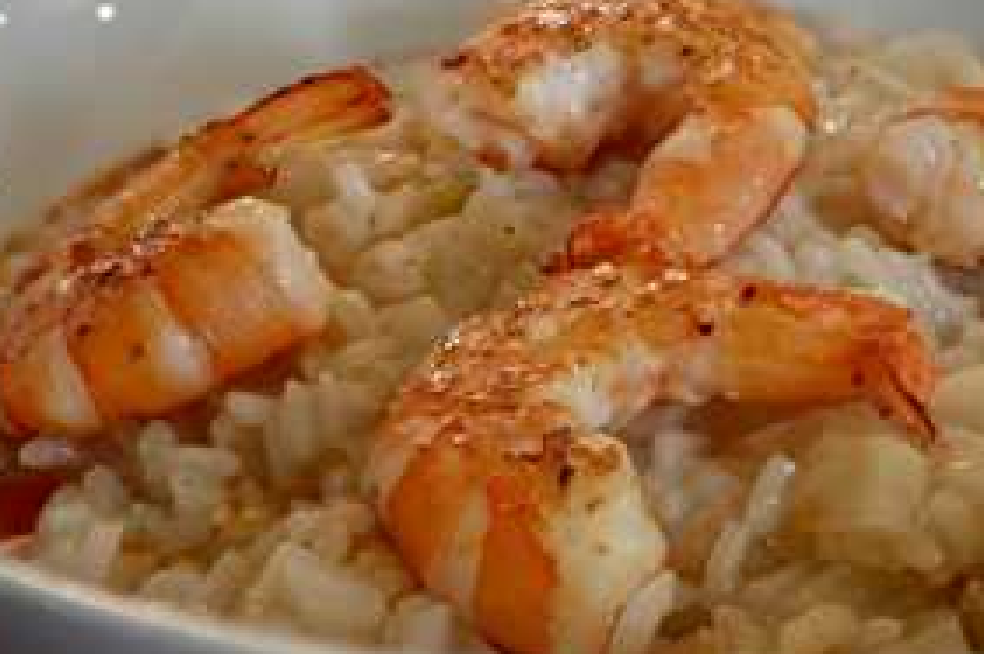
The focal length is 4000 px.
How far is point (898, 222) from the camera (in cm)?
44.0
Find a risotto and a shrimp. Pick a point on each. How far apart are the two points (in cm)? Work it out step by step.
Risotto: pixel (761, 463), depth ≈ 41.0 cm
Shrimp: pixel (555, 456), depth ≈ 38.2 cm
Difference in the image plane ≈ 2.1 cm
Depth difference = 41.0 − 38.2 = 2.8 cm
Total distance = √(difference in the image plane² + depth difference²) = √(2.1² + 2.8²) = 3.5 cm
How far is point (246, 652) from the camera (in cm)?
33.9
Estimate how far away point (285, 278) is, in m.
0.427
